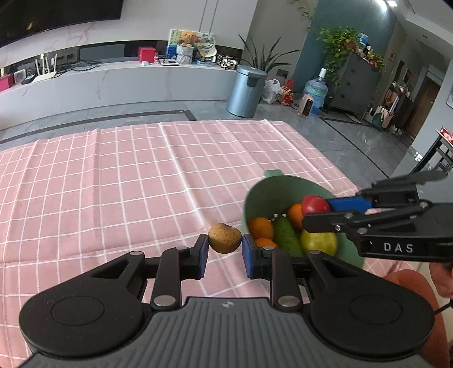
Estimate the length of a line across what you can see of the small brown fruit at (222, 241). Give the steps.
True size ≈ 2.3 cm
Edges: (218, 253), (229, 225)
Size in the image = sqrt((229 - 218)^2 + (253 - 225)^2) = 30 px
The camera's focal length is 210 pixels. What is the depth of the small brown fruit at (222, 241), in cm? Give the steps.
Depth = focal length * true size / size in the image = 210 * 2.3 / 30 = 16.1 cm
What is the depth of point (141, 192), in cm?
34.0
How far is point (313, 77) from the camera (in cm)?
228.6
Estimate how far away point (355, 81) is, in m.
2.24
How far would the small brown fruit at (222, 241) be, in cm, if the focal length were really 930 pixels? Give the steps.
Depth = focal length * true size / size in the image = 930 * 2.3 / 30 = 71.3 cm
